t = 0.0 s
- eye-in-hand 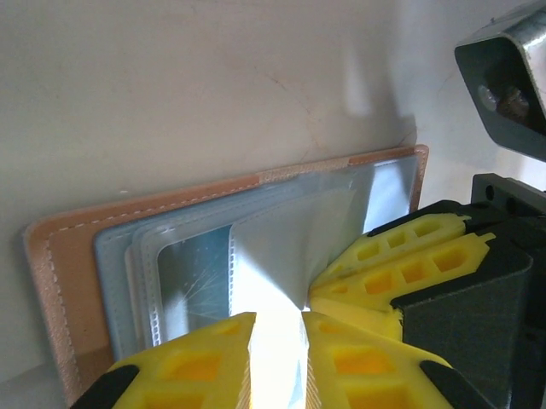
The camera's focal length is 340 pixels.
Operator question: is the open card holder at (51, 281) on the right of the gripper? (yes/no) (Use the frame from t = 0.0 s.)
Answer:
no
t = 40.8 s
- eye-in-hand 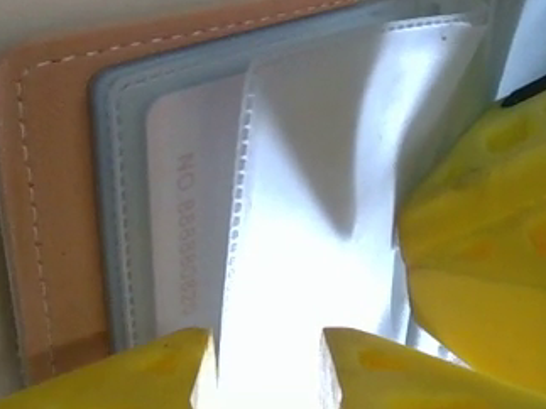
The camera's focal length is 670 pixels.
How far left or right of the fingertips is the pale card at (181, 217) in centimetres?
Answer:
1.2 to the left
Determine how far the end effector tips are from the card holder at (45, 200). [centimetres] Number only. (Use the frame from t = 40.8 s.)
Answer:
3.8
